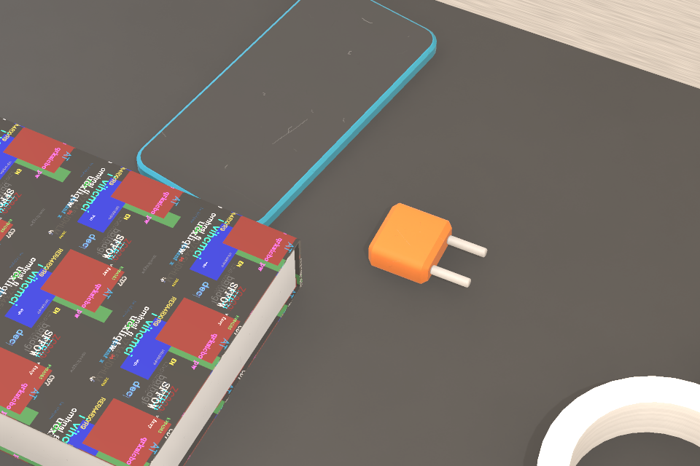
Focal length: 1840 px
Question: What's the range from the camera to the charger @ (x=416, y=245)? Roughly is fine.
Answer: 83 centimetres.

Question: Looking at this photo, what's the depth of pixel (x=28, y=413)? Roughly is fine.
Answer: 75 centimetres.

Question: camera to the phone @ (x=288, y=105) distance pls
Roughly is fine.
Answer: 89 centimetres.

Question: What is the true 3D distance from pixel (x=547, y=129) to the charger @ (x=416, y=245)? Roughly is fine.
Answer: 11 centimetres.

